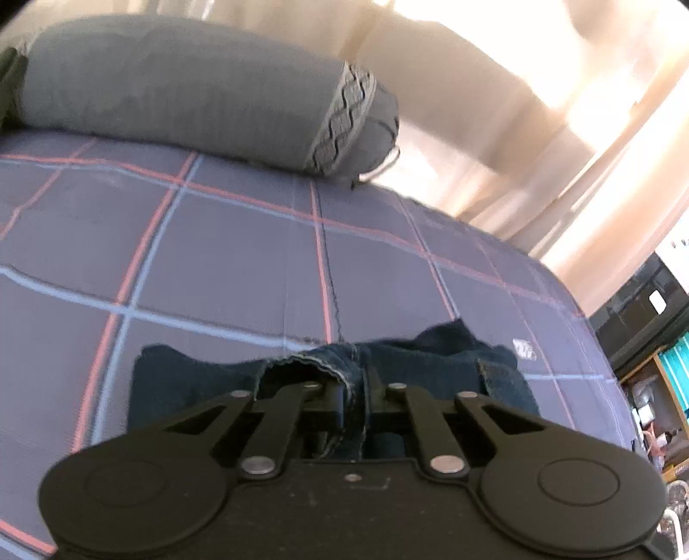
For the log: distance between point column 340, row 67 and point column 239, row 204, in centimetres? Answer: 19.8 centimetres
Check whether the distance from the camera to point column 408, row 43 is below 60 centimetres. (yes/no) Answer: yes
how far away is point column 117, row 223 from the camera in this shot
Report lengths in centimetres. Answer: 20.8 centimetres
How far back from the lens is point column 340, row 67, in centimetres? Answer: 30.2 centimetres
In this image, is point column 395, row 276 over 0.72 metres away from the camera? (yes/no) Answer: no
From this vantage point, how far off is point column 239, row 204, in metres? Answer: 0.296 metres
